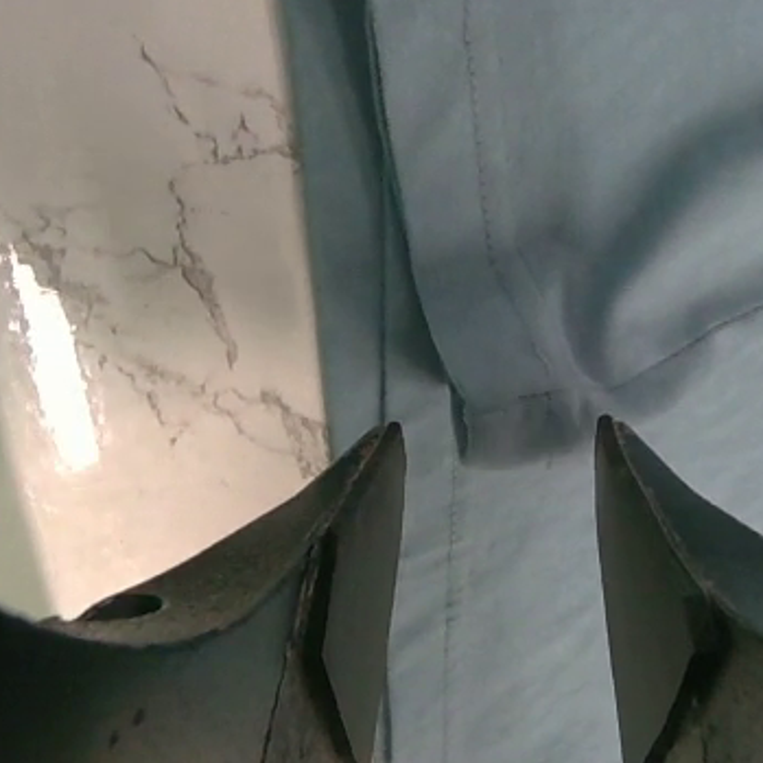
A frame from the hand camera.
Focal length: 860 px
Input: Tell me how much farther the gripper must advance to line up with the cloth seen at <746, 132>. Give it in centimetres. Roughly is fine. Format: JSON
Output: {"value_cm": 7}
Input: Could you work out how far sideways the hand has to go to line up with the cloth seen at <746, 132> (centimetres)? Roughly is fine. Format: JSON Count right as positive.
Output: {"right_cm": 6}
